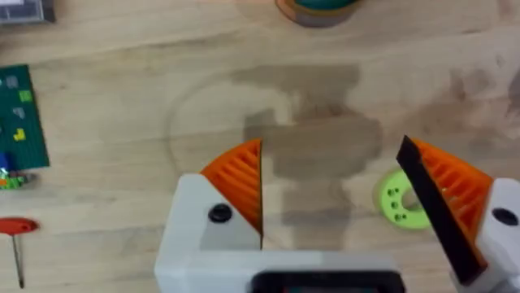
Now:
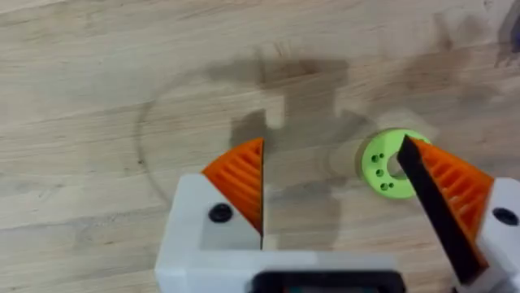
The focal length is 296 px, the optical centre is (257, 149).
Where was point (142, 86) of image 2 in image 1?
[188, 118]
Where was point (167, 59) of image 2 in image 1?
[211, 97]
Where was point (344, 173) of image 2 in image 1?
[360, 203]
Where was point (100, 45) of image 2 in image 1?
[155, 82]
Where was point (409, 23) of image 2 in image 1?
[426, 74]
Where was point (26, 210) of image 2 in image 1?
[83, 218]
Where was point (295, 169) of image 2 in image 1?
[317, 198]
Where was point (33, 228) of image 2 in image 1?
[88, 234]
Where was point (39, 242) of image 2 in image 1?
[91, 247]
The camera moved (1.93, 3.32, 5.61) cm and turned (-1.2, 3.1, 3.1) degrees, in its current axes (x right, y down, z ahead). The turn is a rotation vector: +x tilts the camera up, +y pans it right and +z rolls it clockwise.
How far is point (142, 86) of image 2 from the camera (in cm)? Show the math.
Same point in image 1: (188, 118)
Lens distortion: small
Corrected for the turn = (188, 118) rotated by (1.2, -3.1, -3.1) degrees = (169, 116)
Shift in y = 116 - 86 = 30 px
Pixels from centre = 116 - 149 = -33 px
Depth = (focal length * move down - pixels from centre * move ahead) / shift = (296 * 3.32 - (-33) * 5.61) / 30 = (982.72 - (-185.13)) / 30 = 1167.85 / 30 = 38.9 cm
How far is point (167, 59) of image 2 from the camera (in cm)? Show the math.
Same point in image 1: (211, 97)
Lens distortion: small
Corrected for the turn = (211, 97) rotated by (1.2, -3.1, -3.1) degrees = (191, 93)
Shift in y = 93 - 59 = 34 px
Pixels from centre = 93 - 149 = -56 px
Depth = (focal length * move down - pixels from centre * move ahead) / shift = (296 * 3.32 - (-56) * 5.61) / 34 = (982.72 - (-314.16)) / 34 = 1296.88 / 34 = 38.1 cm
